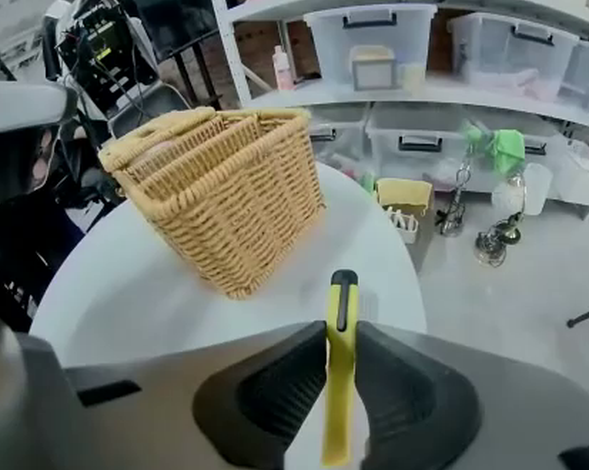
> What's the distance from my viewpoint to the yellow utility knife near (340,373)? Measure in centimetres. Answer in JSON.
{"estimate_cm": 10.0}
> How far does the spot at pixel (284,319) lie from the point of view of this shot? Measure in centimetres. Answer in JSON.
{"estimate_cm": 13.8}
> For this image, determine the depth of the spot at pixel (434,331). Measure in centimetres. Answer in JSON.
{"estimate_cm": 66.2}
